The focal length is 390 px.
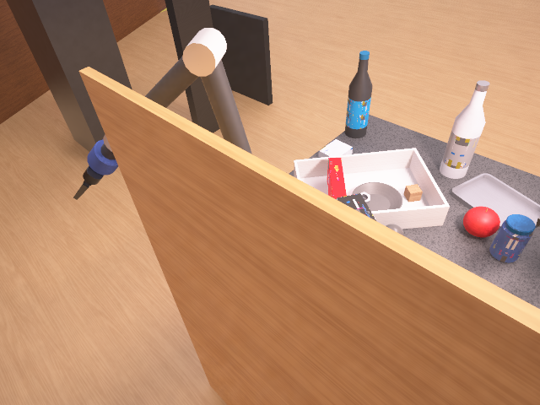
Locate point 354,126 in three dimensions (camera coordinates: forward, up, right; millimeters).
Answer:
(1413, 267, 297)

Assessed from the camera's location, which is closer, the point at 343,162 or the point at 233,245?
the point at 233,245

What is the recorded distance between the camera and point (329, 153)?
4.425 feet

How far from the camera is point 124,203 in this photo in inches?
99.59

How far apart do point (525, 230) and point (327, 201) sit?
76.7 cm

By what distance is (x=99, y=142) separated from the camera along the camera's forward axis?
2.928ft

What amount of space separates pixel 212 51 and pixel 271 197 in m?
0.317

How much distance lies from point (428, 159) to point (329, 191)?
1.265 feet

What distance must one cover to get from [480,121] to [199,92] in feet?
6.671

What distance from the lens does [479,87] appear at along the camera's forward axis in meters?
1.078

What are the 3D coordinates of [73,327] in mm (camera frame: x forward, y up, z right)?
(1897, -633, -990)

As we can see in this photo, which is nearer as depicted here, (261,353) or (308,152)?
(261,353)

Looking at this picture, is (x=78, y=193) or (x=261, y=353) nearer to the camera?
(x=261, y=353)

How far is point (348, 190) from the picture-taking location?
4.105 feet

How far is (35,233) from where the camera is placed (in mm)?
2380

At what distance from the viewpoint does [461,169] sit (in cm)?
123.9

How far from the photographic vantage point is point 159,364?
5.747 ft

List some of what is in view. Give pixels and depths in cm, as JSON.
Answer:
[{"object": "block", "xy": [413, 192], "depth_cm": 117.8}, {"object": "jar", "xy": [512, 238], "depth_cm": 97.4}, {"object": "tray", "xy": [496, 198], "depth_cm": 119.2}, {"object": "bottle", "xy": [465, 135], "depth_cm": 115.7}]
